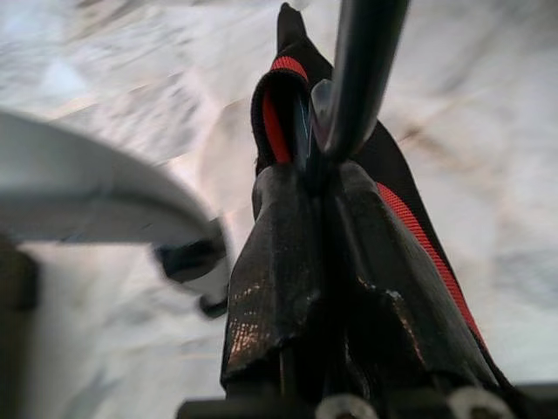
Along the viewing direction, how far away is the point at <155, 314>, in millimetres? About 800 millimetres from the camera.
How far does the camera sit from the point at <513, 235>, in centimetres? About 76.3 centimetres from the camera.
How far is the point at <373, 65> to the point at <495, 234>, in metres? Around 0.843 metres, point to point.
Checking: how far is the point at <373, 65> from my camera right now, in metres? About 0.066 metres from the camera.
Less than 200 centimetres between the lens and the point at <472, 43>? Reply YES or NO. YES
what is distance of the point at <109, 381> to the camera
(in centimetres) 77.9 centimetres or so.
